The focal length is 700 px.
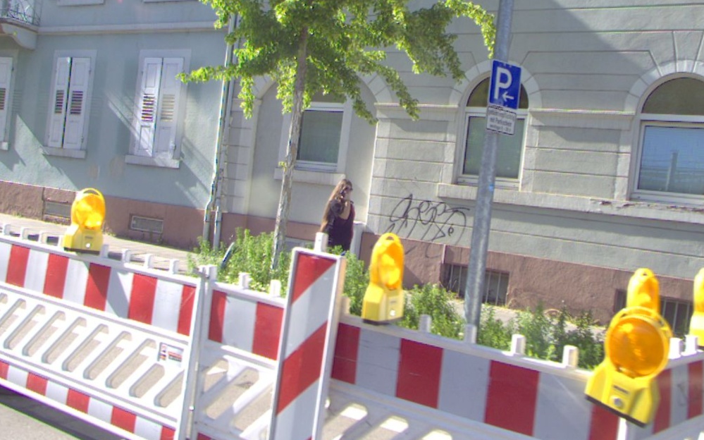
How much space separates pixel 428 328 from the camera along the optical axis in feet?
24.3

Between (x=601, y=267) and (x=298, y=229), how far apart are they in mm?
5253

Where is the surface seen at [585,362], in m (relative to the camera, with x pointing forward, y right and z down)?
(6.17, 2.05, 1.21)

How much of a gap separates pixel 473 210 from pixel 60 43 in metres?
10.5

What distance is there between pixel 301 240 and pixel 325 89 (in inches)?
191

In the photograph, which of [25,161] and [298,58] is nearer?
[298,58]

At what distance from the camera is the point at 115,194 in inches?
579

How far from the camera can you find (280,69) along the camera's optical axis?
8.81 metres

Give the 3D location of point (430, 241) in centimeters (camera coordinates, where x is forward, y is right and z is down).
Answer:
(1126, 126, 33)

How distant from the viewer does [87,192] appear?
15.1 meters

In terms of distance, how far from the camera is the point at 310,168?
12.8 metres

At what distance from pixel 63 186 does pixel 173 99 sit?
11.7 feet

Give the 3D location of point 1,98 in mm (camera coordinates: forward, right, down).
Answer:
(16664, -8490, -2836)

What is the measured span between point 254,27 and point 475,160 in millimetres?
4475

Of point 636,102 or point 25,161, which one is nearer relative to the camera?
point 636,102

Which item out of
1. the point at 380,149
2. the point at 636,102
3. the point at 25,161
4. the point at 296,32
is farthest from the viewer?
the point at 25,161

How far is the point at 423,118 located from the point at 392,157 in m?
0.81

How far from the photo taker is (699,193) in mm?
9618

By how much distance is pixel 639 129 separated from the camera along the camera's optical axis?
985cm

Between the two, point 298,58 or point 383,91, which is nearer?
point 298,58

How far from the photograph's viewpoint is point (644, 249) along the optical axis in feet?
31.8

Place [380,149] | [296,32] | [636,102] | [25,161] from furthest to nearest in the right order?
[25,161], [380,149], [636,102], [296,32]

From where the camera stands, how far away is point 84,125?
15.2 metres
